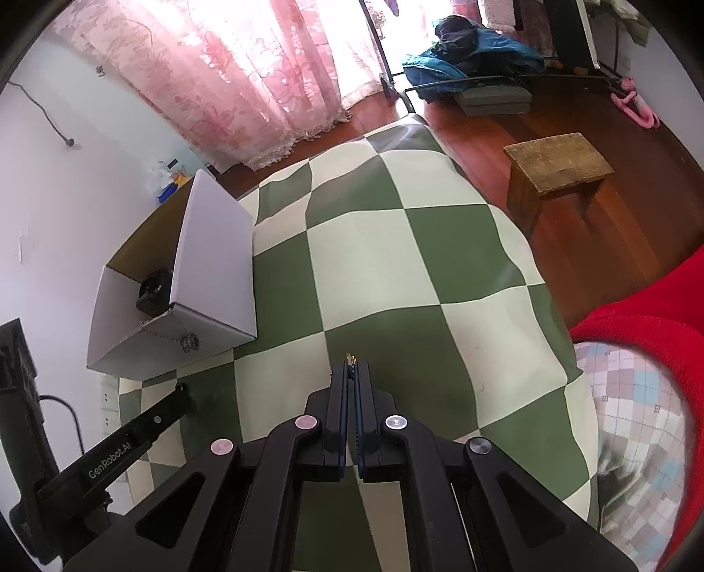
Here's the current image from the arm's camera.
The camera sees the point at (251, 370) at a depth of 17.0 centimetres.
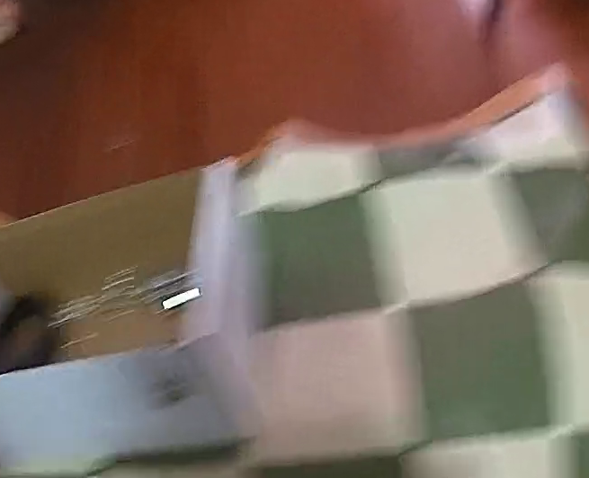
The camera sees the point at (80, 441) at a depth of 23.4 centimetres.
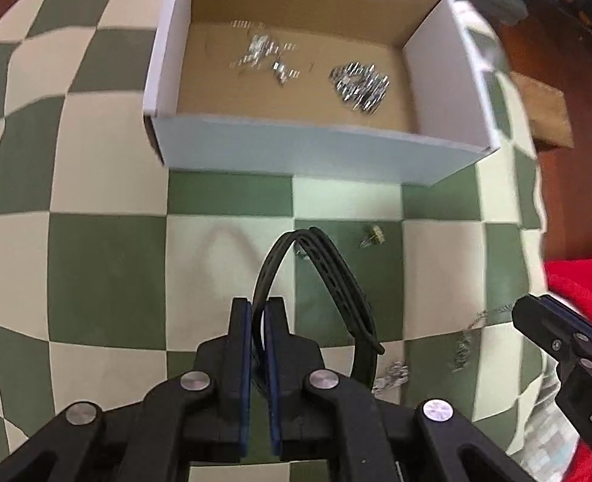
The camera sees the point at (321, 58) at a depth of 23.6 centimetres.
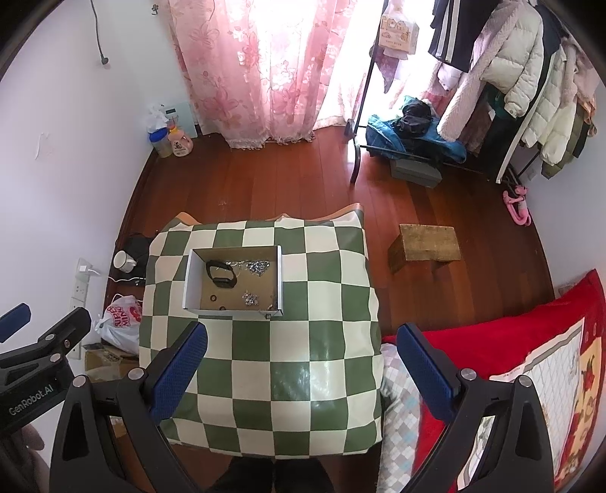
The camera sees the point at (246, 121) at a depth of 111.9 centimetres.
